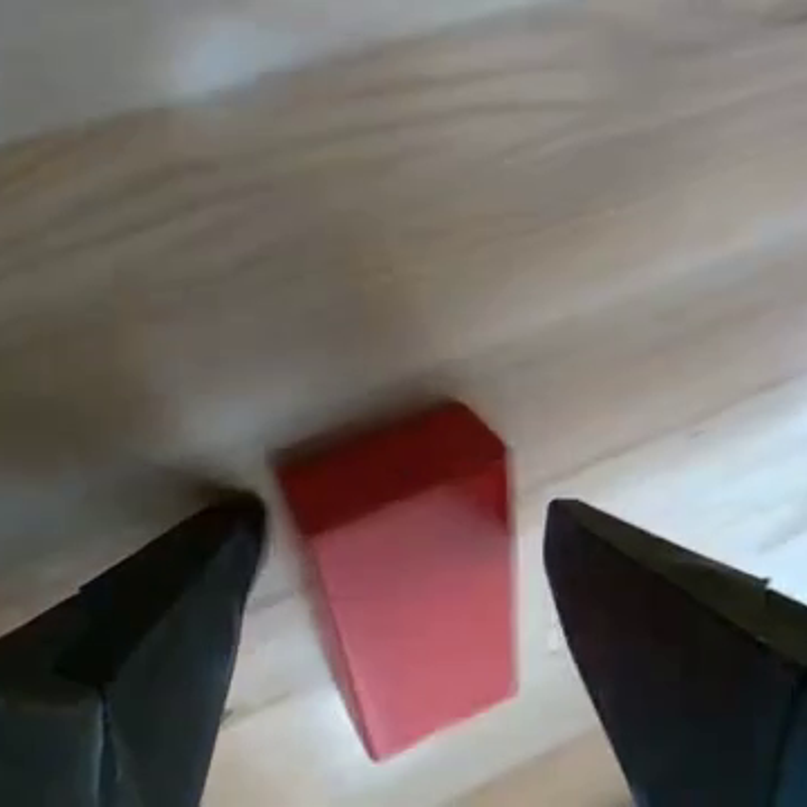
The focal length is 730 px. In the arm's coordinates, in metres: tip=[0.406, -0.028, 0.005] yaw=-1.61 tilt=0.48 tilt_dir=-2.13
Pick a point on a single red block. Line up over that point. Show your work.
Single red block: pixel (406, 570)
Spot straight below the gripper: (407, 530)
Offset right in the image ~ -0.003 m
Offset up in the image ~ -0.003 m
Image right, in the arm's axes = (cos(yaw), sin(yaw)) = (cos(-1.61), sin(-1.61)) = (-0.039, -0.999)
Image up, in the arm's axes = (-sin(yaw), cos(yaw)) = (0.999, -0.039)
Move = offset right * image right + offset up * image up = -0.003 * (-0.039, -0.999) + (-0.003) * (0.999, -0.039) = (-0.003, 0.003) m
New position = tip + move = (0.406, -0.028) + (-0.003, 0.003) = (0.403, -0.025) m
Distance to move = sqrt((-0.003)**2 + 0.003**2) = 0.004 m
Lined up before the move (within 0.02 m)? 0.004 < 0.02, so yes
